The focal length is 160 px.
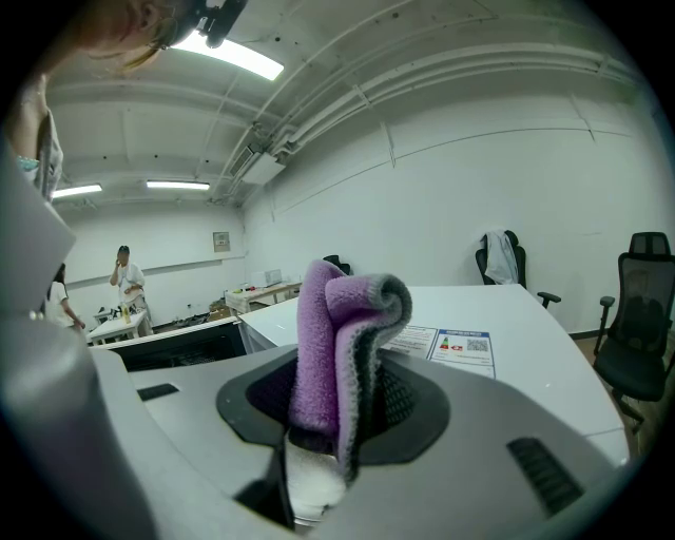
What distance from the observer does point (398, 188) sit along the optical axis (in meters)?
1.644

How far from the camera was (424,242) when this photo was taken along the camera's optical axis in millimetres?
1553

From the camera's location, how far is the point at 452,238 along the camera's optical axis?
137.0 centimetres

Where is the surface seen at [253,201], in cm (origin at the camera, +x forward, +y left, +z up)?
(380.6, 225.6, 177.4)

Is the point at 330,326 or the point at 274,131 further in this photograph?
the point at 274,131

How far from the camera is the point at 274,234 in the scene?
3.260 meters

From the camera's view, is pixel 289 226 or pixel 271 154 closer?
pixel 271 154

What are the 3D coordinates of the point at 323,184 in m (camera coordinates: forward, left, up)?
(2.303, 0.231, 1.306)

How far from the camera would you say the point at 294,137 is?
1.779 meters

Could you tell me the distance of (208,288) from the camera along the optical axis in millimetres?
3565

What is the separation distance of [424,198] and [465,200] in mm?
417

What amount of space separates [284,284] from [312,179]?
5.872 ft

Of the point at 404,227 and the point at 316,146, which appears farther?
the point at 316,146

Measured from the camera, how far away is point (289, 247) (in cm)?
296.7

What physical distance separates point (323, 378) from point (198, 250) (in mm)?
4928

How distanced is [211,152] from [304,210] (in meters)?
2.294

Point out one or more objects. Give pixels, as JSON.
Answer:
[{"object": "folded cloth", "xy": [343, 327]}]

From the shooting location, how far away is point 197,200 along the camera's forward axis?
3.282 m
